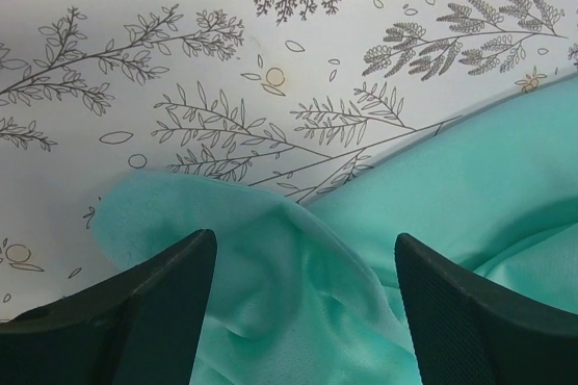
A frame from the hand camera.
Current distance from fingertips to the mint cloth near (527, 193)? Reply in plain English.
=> The distance separating the mint cloth from the fingertips is 12.8 cm.
